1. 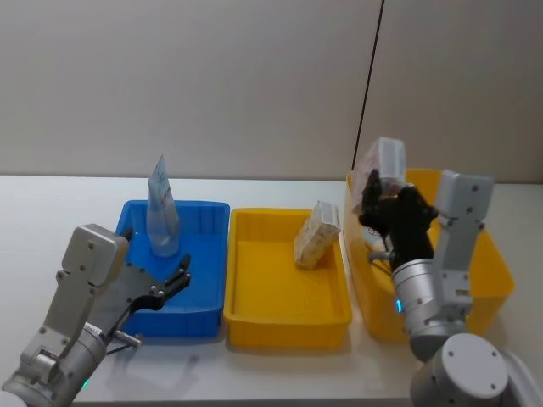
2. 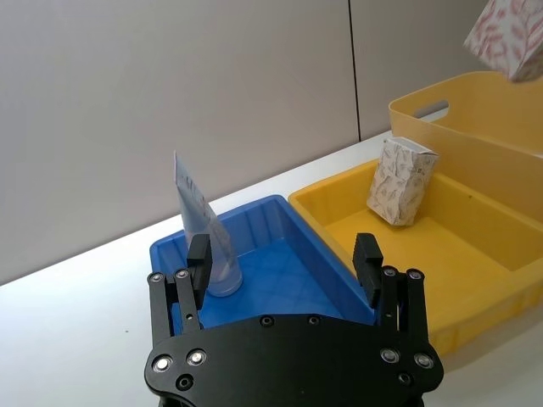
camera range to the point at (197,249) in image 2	16.7 cm
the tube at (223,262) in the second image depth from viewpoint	33.1 cm
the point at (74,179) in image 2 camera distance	44.4 cm
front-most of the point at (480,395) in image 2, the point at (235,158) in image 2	the point at (480,395) in image 2
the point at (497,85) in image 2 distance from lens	48.2 cm
